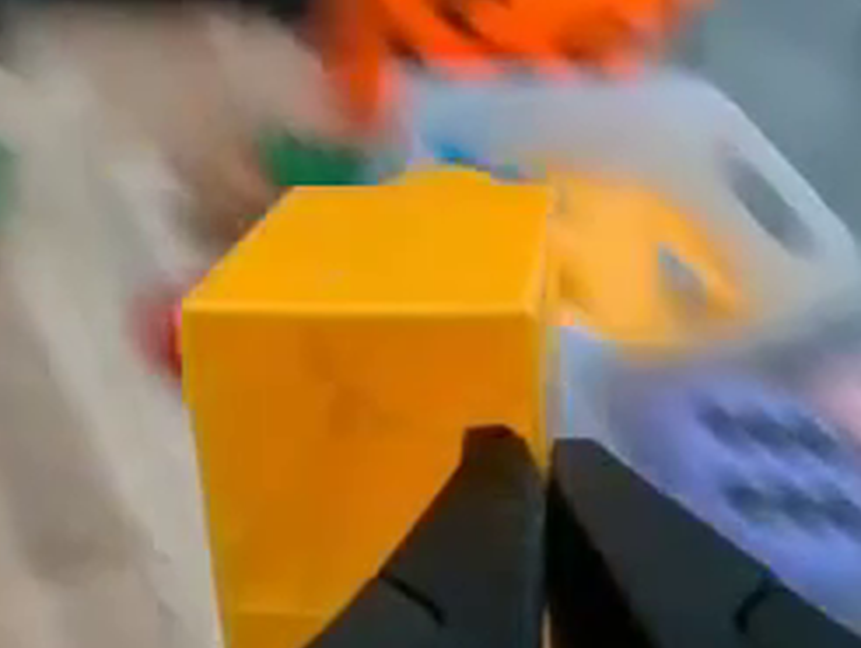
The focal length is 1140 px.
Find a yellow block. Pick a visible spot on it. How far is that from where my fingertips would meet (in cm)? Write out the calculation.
Where the fingertips would meet: pixel (544, 483), depth ≈ 10.9 cm
Yellow block: pixel (369, 316), depth ≈ 9.8 cm
Ahead = object depth − fingertip depth = 9.8 − 10.9 = -1.1 cm
Right of the fingertips ≈ -1.6 cm
Down from the fingertips ≈ -1.6 cm
Distance = √(ahead² + right² + down²) = √((-1.1)² + (-1.6)² + (-1.6)²) = 2.5 cm
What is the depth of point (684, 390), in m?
0.389
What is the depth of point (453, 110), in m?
0.477
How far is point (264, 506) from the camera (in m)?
0.105
